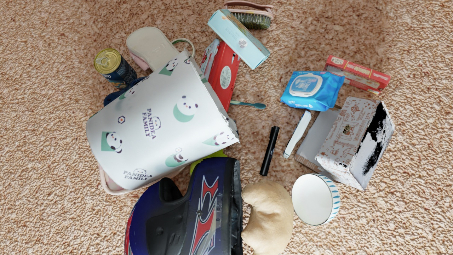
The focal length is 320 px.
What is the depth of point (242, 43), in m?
0.830
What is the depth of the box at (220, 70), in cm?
87.7
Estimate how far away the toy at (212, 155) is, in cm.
83.3
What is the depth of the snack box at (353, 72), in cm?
81.8
